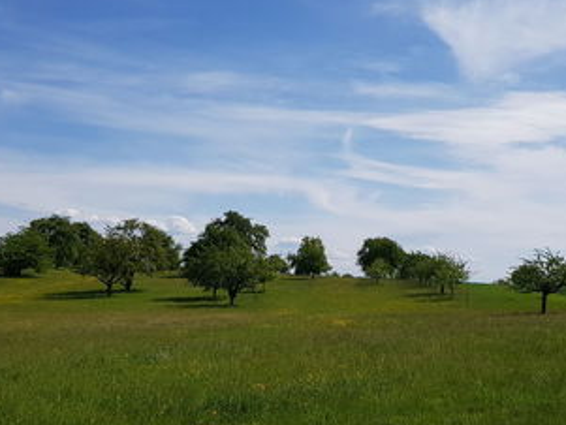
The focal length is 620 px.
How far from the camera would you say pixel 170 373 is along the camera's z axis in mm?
16395

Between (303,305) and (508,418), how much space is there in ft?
229

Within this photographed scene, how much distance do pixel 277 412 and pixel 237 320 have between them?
115 feet

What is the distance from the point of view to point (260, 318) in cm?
4872

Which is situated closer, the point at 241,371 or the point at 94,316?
the point at 241,371

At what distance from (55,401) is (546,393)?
9.70m

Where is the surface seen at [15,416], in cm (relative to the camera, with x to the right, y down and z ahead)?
(-482, 374, 1185)

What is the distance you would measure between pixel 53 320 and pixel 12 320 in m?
3.53

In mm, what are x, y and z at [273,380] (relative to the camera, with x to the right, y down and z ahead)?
(-189, 3889, 14231)

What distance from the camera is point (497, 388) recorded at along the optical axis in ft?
38.2

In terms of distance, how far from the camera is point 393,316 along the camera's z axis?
47.3 metres

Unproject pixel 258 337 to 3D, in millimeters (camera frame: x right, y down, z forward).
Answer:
(-1016, 5548, 27452)

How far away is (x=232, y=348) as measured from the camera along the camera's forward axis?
2221 cm

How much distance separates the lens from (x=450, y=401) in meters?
10.9

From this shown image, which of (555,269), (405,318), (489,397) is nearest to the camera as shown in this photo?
(489,397)

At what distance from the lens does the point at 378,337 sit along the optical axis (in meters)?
24.4

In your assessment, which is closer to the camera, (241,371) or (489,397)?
(489,397)

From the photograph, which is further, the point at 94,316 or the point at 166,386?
the point at 94,316

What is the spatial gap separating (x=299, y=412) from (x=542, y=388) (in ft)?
15.3

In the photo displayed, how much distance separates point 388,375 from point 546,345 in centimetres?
582

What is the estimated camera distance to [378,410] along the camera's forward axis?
1055cm

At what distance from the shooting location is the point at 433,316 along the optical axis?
4529cm

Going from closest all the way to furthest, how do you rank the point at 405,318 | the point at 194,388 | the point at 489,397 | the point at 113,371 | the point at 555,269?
1. the point at 489,397
2. the point at 194,388
3. the point at 113,371
4. the point at 405,318
5. the point at 555,269
